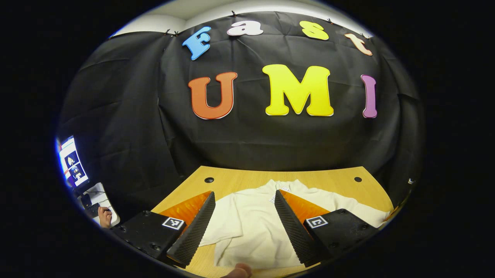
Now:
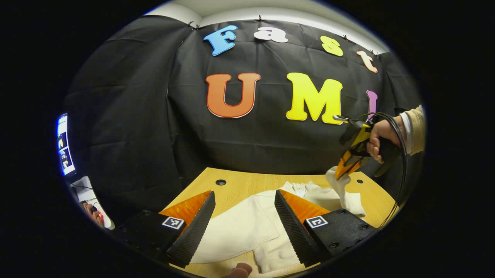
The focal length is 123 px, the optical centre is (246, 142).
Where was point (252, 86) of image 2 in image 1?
[230, 86]
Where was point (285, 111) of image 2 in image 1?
[265, 107]
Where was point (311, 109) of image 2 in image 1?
[292, 101]
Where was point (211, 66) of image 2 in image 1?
[191, 70]
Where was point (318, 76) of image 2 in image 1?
[298, 65]
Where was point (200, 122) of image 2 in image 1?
[189, 126]
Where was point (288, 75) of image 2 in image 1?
[264, 69]
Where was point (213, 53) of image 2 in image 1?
[192, 58]
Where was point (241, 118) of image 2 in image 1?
[223, 118]
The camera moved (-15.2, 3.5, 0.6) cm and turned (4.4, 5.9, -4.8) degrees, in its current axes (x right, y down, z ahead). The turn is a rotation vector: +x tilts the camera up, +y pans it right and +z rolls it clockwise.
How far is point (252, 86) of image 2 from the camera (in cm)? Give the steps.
In image 1: (230, 86)
Lens distortion: too large to triangulate
Depth by eye ≈ 60.2 cm
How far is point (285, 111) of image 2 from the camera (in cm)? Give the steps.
In image 1: (265, 107)
Lens distortion: too large to triangulate
Depth by eye ≈ 58.5 cm
